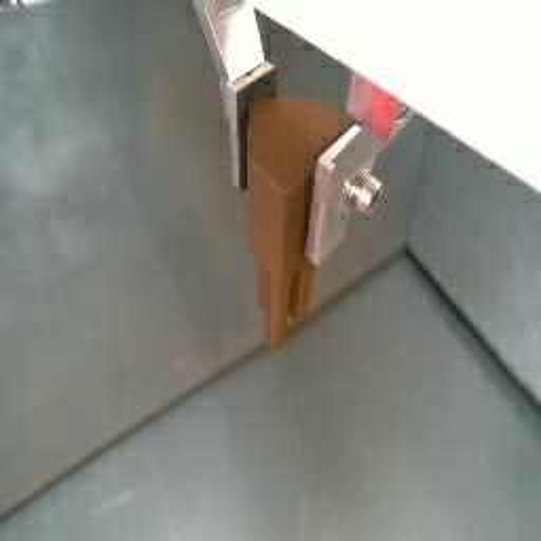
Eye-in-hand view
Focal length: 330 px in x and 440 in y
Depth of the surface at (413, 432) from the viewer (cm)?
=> ~23.5 centimetres
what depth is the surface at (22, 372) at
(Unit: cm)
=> ~20.2 centimetres
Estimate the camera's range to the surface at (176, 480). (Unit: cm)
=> ~22.1 centimetres
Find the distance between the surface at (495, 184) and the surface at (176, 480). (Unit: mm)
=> ~297 millimetres
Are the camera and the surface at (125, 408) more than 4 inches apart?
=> yep
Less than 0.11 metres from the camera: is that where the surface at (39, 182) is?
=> nope
